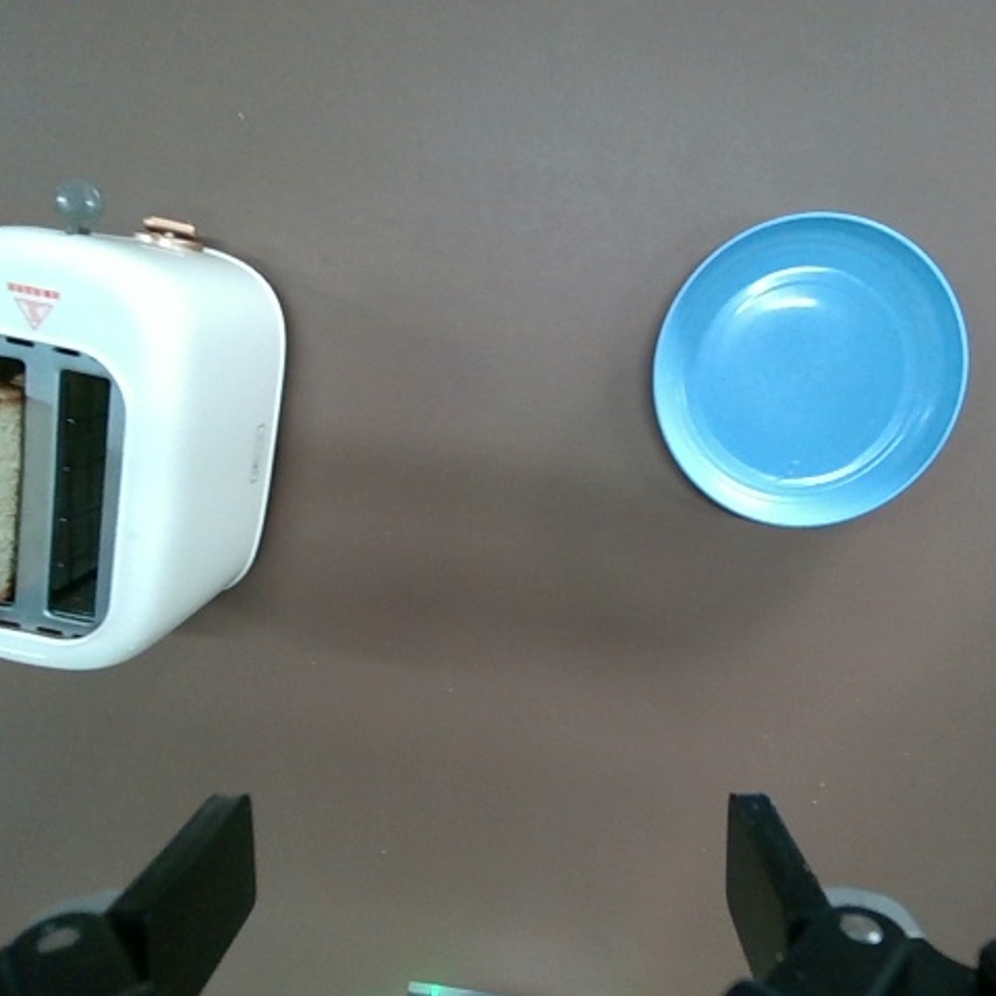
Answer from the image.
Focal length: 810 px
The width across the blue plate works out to 7.8 inches.
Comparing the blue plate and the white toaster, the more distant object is the blue plate.
